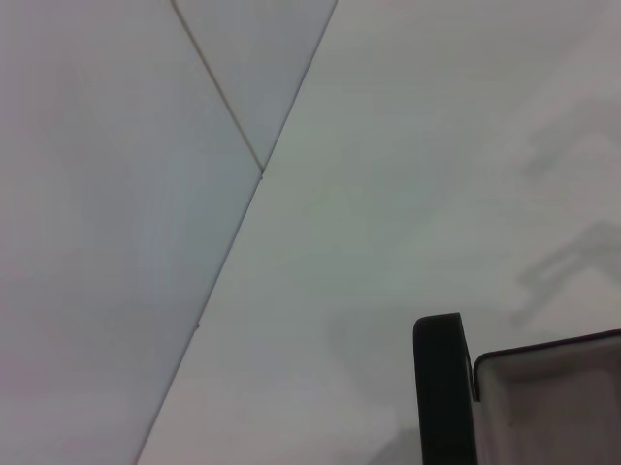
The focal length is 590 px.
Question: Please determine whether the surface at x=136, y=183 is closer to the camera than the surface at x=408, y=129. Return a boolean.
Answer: True

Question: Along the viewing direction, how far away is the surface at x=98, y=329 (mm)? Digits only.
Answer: 300

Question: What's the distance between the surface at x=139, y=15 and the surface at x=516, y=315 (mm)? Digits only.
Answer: 253

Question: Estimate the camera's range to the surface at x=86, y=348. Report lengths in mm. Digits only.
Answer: 293

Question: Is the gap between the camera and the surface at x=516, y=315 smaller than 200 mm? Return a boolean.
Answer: False

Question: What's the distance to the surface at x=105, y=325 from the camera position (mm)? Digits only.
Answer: 304

